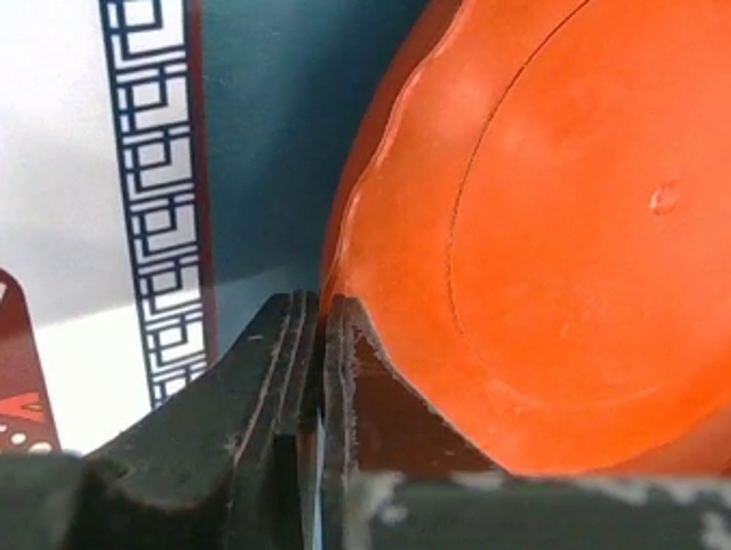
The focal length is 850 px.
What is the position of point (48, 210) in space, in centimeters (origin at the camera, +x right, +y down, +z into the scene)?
(-4.9, -1.0, 12.9)

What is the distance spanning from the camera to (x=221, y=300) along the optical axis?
0.158m

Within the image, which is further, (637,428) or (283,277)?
(637,428)

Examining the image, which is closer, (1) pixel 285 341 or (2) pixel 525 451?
(1) pixel 285 341

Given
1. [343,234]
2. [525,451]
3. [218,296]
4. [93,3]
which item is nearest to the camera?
[93,3]

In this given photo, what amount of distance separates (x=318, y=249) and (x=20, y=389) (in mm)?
59

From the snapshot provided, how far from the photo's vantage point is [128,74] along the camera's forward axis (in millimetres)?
121

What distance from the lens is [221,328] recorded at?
162mm

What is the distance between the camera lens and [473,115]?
147mm

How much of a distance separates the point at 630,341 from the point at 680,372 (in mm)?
23

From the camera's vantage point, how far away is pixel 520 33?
5.62 inches

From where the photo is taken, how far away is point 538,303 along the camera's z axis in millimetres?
180

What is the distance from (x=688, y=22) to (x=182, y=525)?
5.82 inches

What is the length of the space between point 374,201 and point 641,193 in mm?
66

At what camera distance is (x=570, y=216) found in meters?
0.172

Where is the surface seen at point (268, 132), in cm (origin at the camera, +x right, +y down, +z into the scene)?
(-1.6, -2.4, 14.0)

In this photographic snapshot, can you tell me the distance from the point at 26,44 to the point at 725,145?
0.465 ft

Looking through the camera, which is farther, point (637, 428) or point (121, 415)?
point (637, 428)

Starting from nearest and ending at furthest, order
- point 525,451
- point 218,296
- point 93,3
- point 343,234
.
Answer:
1. point 93,3
2. point 343,234
3. point 218,296
4. point 525,451

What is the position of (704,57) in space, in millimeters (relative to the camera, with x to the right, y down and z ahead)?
(67, -43, 165)

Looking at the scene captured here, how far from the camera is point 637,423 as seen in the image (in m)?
0.215

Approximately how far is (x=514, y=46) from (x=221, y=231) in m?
0.060

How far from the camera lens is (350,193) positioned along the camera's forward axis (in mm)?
128
